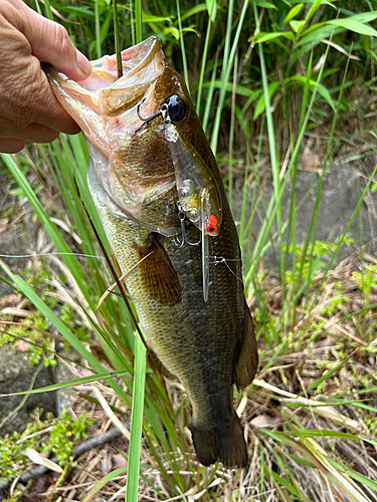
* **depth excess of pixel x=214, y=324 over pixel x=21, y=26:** 81 mm
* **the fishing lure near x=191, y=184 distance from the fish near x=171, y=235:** 41 mm
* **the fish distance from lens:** 305 mm
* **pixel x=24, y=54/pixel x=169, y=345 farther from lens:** pixel x=169, y=345
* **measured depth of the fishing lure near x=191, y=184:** 283 mm
